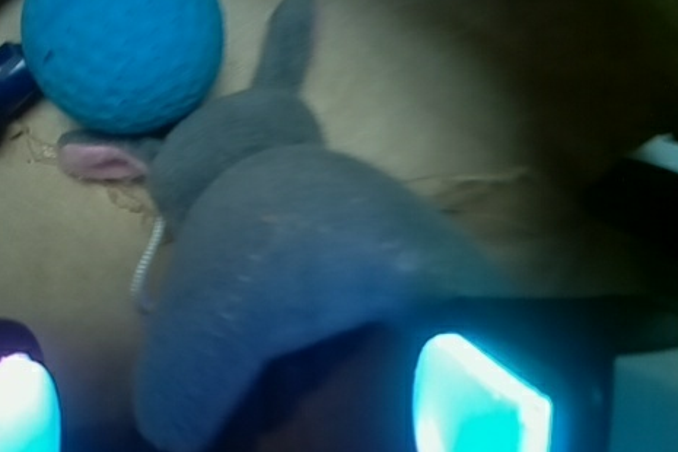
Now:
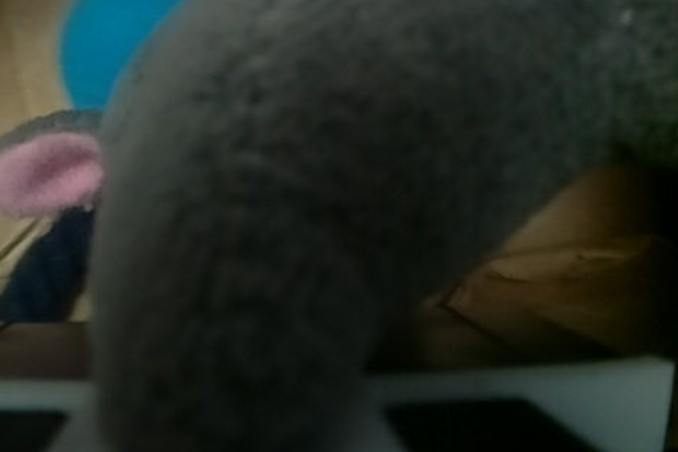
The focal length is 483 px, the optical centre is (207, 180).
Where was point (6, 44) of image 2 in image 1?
out of view
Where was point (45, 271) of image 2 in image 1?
out of view
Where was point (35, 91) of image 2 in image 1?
out of view
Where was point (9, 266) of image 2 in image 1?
out of view
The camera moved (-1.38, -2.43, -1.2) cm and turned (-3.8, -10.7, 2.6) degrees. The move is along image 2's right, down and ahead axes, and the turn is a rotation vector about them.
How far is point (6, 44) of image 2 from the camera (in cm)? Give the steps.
Same point in image 1: out of view, so can't triangulate
Estimated depth ≈ 14.2 cm
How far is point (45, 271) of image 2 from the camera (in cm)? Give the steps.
Same point in image 1: out of view, so can't triangulate
Estimated depth ≈ 12.8 cm
